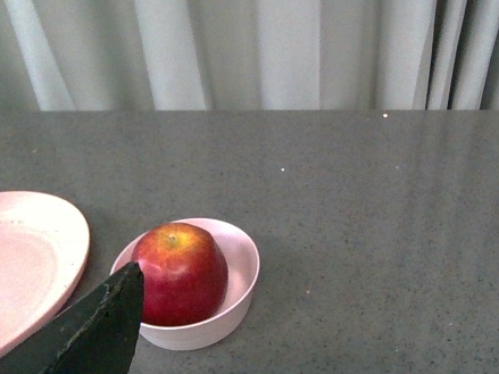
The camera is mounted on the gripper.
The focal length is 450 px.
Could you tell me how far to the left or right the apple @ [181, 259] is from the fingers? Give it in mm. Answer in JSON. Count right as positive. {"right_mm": -92}
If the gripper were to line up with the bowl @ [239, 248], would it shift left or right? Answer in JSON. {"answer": "left"}
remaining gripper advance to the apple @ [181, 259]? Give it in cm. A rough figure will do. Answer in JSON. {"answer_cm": 18}
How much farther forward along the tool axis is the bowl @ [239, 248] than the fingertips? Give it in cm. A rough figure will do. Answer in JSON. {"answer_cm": 24}
